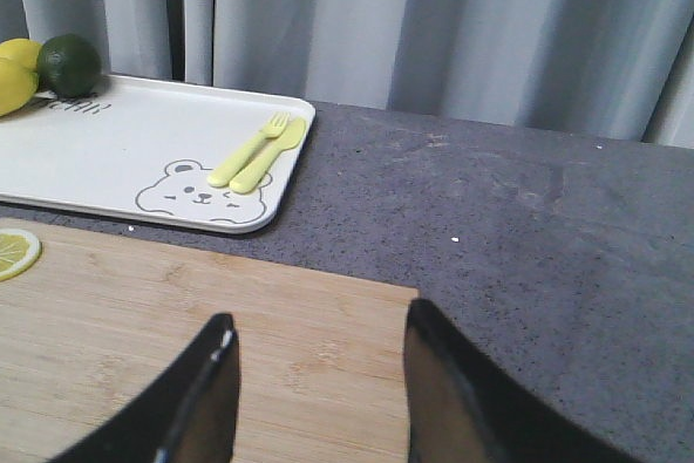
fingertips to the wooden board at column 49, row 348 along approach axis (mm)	193
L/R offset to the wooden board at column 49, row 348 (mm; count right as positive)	-163
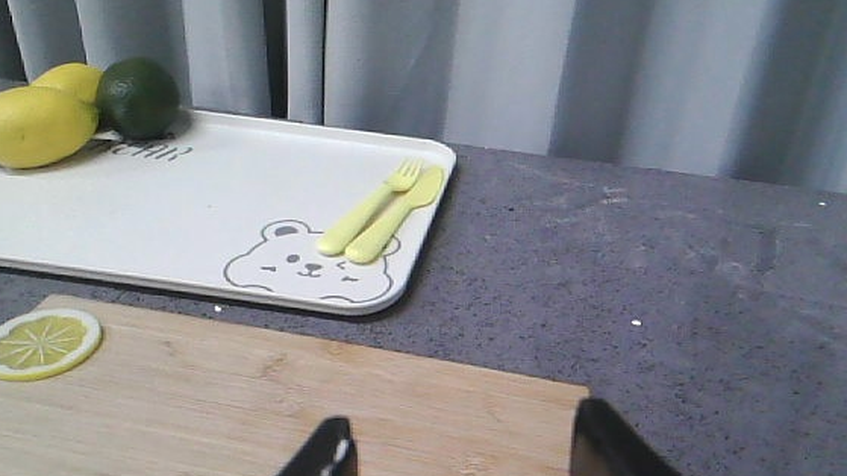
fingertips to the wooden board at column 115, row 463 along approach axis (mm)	194
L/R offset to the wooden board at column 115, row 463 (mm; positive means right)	-162
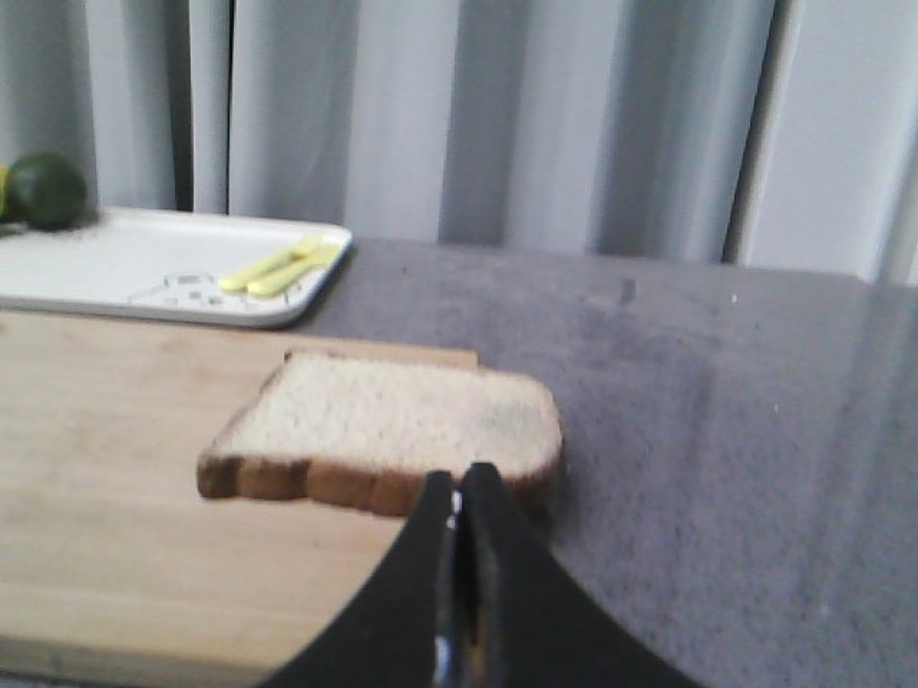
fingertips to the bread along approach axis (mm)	160
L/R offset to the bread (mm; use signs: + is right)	-53
